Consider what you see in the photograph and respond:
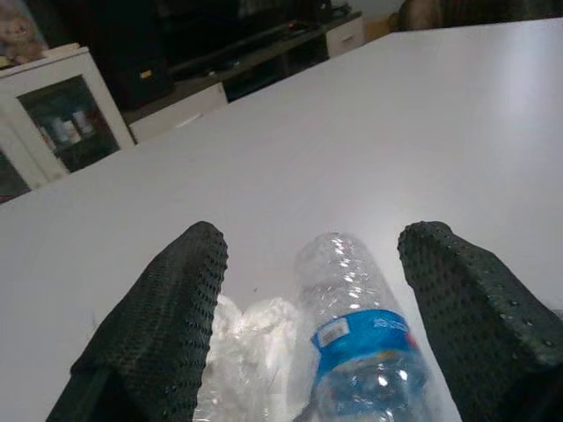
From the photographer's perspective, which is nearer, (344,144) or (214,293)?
(214,293)

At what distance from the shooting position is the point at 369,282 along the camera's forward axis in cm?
18.7

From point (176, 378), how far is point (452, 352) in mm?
56

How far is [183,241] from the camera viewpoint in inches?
3.42

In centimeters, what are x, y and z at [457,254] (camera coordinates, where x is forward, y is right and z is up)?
(7.5, 3.7, -0.9)

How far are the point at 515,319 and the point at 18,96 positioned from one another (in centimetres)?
130.2

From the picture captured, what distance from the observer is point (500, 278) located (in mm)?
68

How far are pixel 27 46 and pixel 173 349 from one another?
59.80 inches

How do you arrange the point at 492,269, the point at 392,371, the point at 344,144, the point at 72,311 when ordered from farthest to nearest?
the point at 344,144
the point at 72,311
the point at 392,371
the point at 492,269

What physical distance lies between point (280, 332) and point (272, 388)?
30mm

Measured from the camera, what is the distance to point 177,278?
72mm

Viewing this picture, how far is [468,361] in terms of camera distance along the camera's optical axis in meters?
0.069

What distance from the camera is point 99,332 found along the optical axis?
0.062 m

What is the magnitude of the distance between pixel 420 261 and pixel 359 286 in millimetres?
97

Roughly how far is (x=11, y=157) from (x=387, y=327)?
122.9 cm

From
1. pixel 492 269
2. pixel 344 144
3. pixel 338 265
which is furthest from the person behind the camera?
pixel 344 144

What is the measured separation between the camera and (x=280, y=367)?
176 millimetres

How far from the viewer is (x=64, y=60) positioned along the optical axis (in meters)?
1.086

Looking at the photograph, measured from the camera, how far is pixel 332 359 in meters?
0.152

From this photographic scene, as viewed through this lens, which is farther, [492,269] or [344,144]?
[344,144]

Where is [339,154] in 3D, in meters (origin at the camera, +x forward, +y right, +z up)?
(0.414, 0.062, 0.066)

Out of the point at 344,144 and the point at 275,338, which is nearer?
the point at 275,338

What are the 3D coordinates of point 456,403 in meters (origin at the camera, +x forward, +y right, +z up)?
(0.073, 0.036, -0.040)
